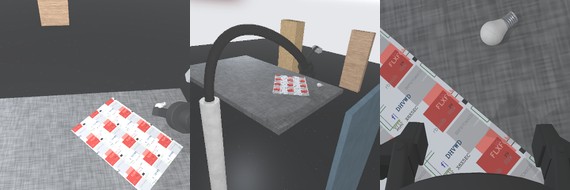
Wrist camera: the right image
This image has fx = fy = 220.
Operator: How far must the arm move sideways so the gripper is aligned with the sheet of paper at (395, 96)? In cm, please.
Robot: 10.2 cm to the left
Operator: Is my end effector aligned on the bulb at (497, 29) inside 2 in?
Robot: yes
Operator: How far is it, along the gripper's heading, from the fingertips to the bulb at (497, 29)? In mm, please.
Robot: 132 mm
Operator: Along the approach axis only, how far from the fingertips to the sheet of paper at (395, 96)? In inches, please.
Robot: 4.6 in
